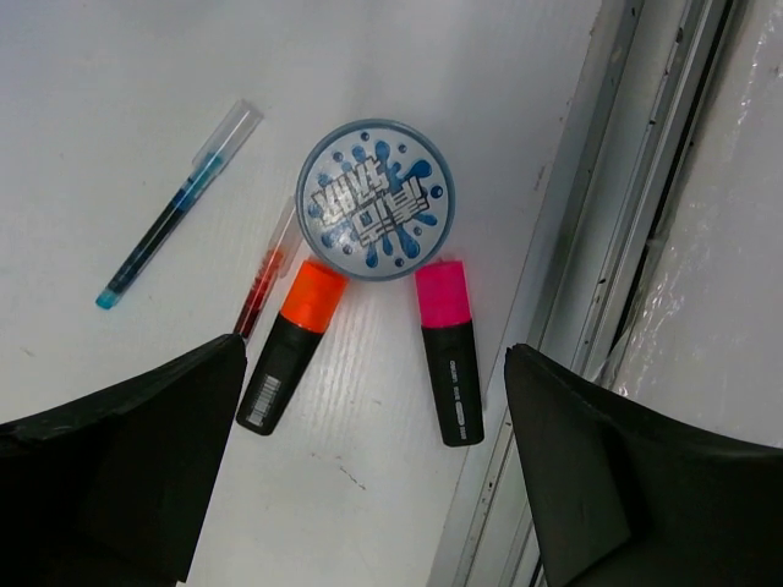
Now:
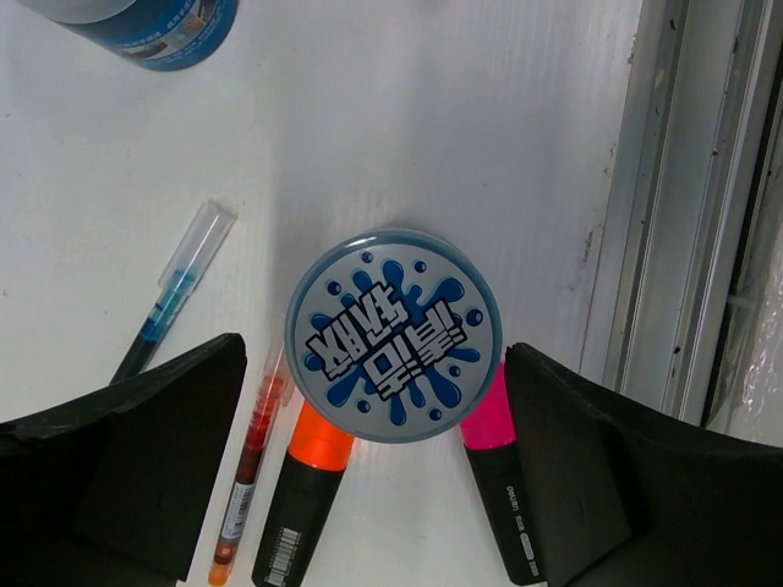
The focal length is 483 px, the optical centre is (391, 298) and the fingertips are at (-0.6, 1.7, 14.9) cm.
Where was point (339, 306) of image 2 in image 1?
[339, 171]
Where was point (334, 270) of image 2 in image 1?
[340, 143]
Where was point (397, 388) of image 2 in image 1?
[373, 238]
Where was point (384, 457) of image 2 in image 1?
[357, 328]
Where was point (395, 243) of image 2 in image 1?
[386, 129]
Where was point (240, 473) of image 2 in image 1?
[239, 328]
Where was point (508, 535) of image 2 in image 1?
[446, 403]
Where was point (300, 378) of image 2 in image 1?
[303, 222]
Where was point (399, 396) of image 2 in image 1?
[374, 245]
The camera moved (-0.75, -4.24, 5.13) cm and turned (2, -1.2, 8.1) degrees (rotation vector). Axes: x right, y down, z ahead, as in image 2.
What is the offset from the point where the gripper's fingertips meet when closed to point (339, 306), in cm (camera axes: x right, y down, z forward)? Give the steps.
Same point in image 1: (339, 171)
Lens distortion: small
Without the rotation = (339, 171) rotated by (-2, 1.2, -8.1) degrees = (334, 197)
Parallax in y = 197 - 306 = -109 px
Pixels from centre = 197 - 298 = -101 px
Depth = (focal length * move down - pixels from centre * move ahead) / parallax = (483 * (-4.24) - (-101) * 5.13) / (-109) = (-2047.92 - (-518.13)) / (-109) = -1529.79 / (-109) = 14.0 cm
Right of the camera = (x - centre x) * depth / focal length = (339 - 391) * 14.0 / 483 = -1.5 cm
Down from the camera = (y - centre y) * depth / focal length = (306 - 298) * 14.0 / 483 = 0.2 cm
From the fingertips = (right, down, depth) - fingertips = (-1.5, 0.2, 14.0) - (-0.6, 1.7, 14.9) = (-0.9, -1.5, -0.9) cm
Between the fingers? maybe
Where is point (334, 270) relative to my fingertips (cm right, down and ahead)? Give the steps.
Same point in image 1: (340, 143)
Lens distortion: small
Without the rotation = (340, 143) rotated by (-2, 1.2, -8.1) degrees = (331, 170)
Parallax in y = 170 - 270 = -100 px
Pixels from centre = 170 - 298 = -128 px
Depth = (focal length * move down - pixels from centre * move ahead) / parallax = (483 * (-4.24) - (-128) * 5.13) / (-100) = (-2047.92 - (-656.64)) / (-100) = -1391.28 / (-100) = 13.9 cm
Right of the camera = (x - centre x) * depth / focal length = (334 - 391) * 13.9 / 483 = -1.6 cm
Down from the camera = (y - centre y) * depth / focal length = (270 - 298) * 13.9 / 483 = -0.8 cm
From the fingertips = (right, down, depth) - fingertips = (-1.6, -0.8, 13.9) - (-0.6, 1.7, 14.9) = (-1.0, -2.5, -1.0) cm
Between the fingers? no
